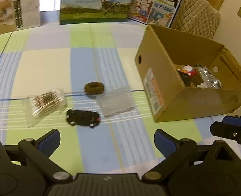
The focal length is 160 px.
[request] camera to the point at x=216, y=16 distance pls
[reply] 29 inches
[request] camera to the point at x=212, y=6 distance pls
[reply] 29 inches
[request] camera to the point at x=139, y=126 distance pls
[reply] 13 inches
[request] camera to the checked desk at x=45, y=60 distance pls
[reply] 15 inches
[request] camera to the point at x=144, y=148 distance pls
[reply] 12 inches
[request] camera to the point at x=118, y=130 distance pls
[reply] 12 inches
